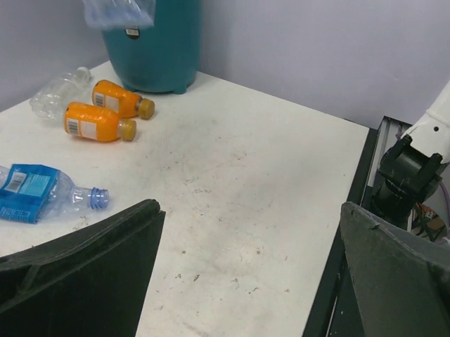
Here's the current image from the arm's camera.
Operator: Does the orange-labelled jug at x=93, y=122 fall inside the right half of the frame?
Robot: no
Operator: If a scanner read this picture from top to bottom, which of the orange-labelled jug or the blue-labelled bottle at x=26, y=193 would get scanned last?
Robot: the blue-labelled bottle
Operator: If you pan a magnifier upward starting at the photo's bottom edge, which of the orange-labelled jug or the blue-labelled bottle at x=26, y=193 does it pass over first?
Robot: the blue-labelled bottle
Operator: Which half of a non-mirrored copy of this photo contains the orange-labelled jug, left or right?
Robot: left
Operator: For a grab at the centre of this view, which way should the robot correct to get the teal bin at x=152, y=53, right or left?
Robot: left
